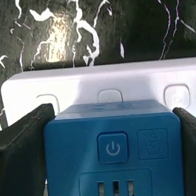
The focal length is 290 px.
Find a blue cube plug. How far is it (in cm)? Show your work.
Location: (114, 183)
Endpoints: (47, 181), (182, 172)
Size in pixels = sqrt((182 - 47)^2 + (181 - 172)^2) = 135 px
Physical size: about 5.6 cm
Depth = focal length * physical size / size in pixels = 290 * 5.6 / 135 = 12.0 cm
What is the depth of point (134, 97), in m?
0.180
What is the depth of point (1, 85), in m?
0.219
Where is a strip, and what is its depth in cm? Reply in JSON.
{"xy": [177, 84], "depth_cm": 17.6}
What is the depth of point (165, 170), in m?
0.121
